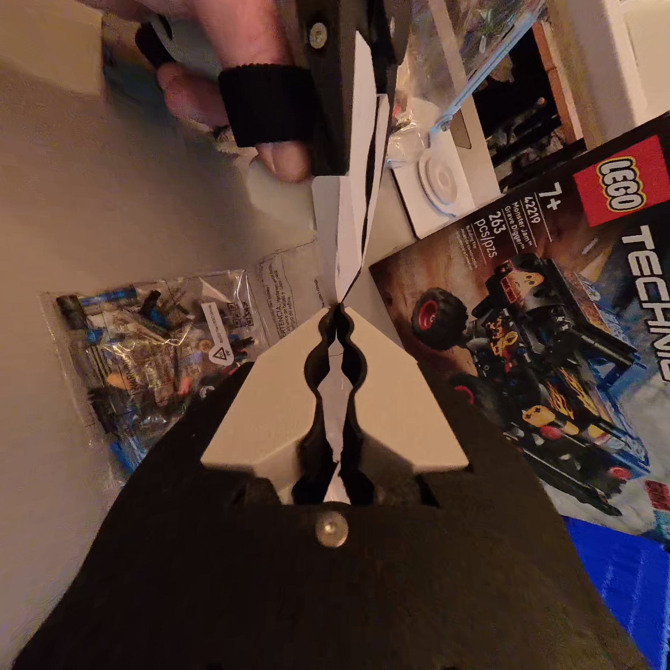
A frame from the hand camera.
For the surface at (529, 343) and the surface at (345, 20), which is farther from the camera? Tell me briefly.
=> The surface at (529, 343), I'd say.
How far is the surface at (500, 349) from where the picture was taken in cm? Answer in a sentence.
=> I'd estimate 21 cm.
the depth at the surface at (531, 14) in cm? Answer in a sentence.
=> Its depth is about 24 cm.
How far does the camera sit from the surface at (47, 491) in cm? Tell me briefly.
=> Somewhere near 13 cm.
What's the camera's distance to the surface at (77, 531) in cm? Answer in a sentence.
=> It's 13 cm away.
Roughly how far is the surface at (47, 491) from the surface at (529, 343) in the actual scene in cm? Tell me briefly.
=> Roughly 28 cm.
